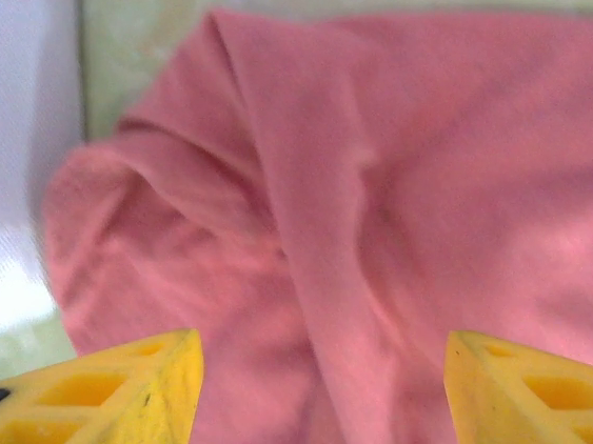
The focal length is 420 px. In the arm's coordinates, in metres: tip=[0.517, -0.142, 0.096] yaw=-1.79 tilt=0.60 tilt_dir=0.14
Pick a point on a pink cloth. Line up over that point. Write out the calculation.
Pink cloth: at (332, 195)
Going straight down, the gripper lands at: (365, 277)
Offset right in the picture ≈ -0.014 m
Offset up in the picture ≈ 0.034 m
Picture right, in the arm's axes = (cos(yaw), sin(yaw)) = (cos(-1.79), sin(-1.79)) = (-0.217, -0.976)
Picture up, in the arm's axes = (-sin(yaw), cos(yaw)) = (0.976, -0.217)
Move = offset right × picture right + offset up × picture up = -0.014 × (-0.217, -0.976) + 0.034 × (0.976, -0.217) = (0.036, 0.006) m
Target = tip + move = (0.517, -0.142) + (0.036, 0.006) = (0.553, -0.136) m
Length of the move = √(0.036² + 0.006²) = 0.036 m
Lined up to begin with (within 0.02 m)? 0.036 ≥ 0.02, so no
